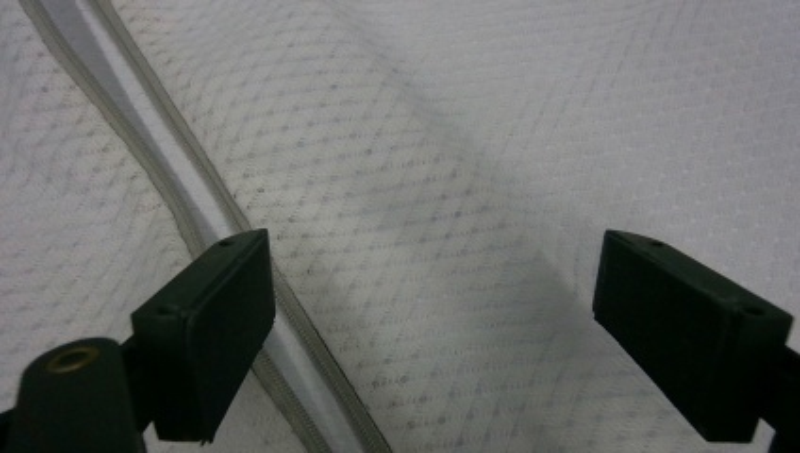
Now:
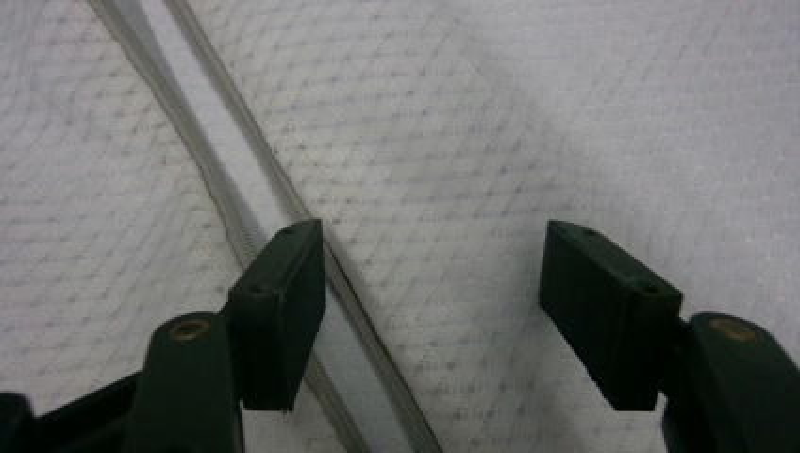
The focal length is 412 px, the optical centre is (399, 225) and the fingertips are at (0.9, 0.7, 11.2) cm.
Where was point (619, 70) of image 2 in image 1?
[541, 104]
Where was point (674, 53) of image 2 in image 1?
[587, 87]
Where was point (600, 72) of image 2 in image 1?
[526, 108]
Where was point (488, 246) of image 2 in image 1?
[436, 267]
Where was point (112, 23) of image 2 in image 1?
[88, 88]
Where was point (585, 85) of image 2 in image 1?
[513, 120]
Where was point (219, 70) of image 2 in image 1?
[182, 126]
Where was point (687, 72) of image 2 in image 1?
[599, 102]
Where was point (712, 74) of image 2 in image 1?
[621, 103]
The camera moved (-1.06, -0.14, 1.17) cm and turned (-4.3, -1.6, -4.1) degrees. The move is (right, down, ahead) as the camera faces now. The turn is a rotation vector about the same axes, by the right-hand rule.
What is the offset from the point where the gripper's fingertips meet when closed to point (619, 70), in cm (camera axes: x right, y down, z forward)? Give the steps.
Same point in image 1: (541, 104)
Lens distortion: small
With the camera's turn undone = (541, 104) rotated by (4.3, 1.6, 4.1) degrees = (567, 80)
Parallax in x = 567 - 619 = -52 px
Pixels from centre = 567 - 399 = 168 px
Depth = (focal length · move right - pixels from centre · move ahead) / parallax = (412 · (-1.06) - 168 · 1.17) / (-52) = (-436.72 - 196.56) / (-52) = -633.28 / (-52) = 12.2 cm
Right of the camera = (x - centre x) · depth / focal length = (619 - 399) · 12.2 / 412 = 6.5 cm
Down from the camera = (y - centre y) · depth / focal length = (70 - 225) · 12.2 / 412 = -4.6 cm
From the fingertips = (right, down, depth) - fingertips = (6.5, -4.6, 12.2) - (0.9, 0.7, 11.2) = (5.6, -5.3, 1.0) cm
If I closed now, would that point be between the fingertips? no
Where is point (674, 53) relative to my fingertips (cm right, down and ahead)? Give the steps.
Same point in image 1: (587, 87)
Lens distortion: small
With the camera's turn undone = (587, 87) rotated by (4.3, 1.6, 4.1) degrees = (618, 64)
Parallax in x = 618 - 674 = -56 px
Pixels from centre = 618 - 399 = 219 px
Depth = (focal length · move right - pixels from centre · move ahead) / parallax = (412 · (-1.06) - 219 · 1.17) / (-56) = (-436.72 - 256.23) / (-56) = -692.95 / (-56) = 12.4 cm
Right of the camera = (x - centre x) · depth / focal length = (674 - 399) · 12.4 / 412 = 8.3 cm
Down from the camera = (y - centre y) · depth / focal length = (53 - 225) · 12.4 / 412 = -5.2 cm
From the fingertips = (right, down, depth) - fingertips = (8.3, -5.2, 12.4) - (0.9, 0.7, 11.2) = (7.4, -5.9, 1.2) cm
If I closed now, would that point be between the fingertips? no
